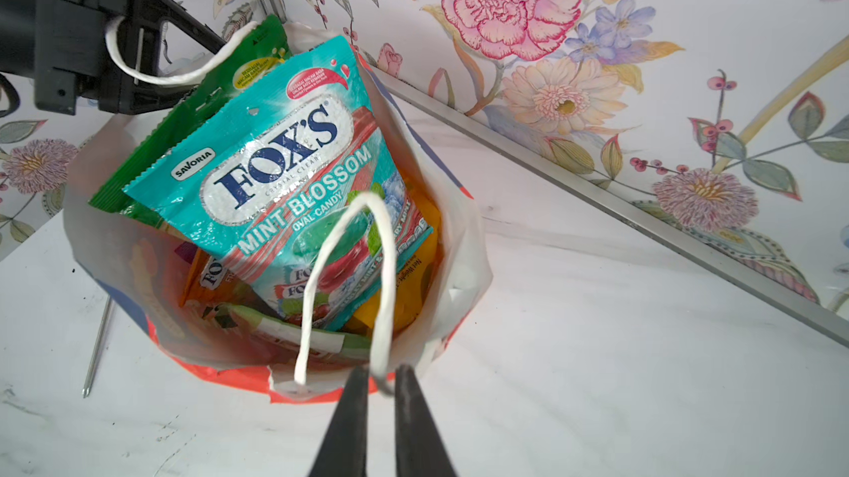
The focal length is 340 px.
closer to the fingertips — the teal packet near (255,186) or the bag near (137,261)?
The teal packet.

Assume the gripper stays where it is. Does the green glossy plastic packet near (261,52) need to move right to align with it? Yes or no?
Yes.

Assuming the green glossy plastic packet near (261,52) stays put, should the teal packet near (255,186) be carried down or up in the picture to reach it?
Up.

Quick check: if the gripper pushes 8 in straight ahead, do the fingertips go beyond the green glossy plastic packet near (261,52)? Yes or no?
Yes.

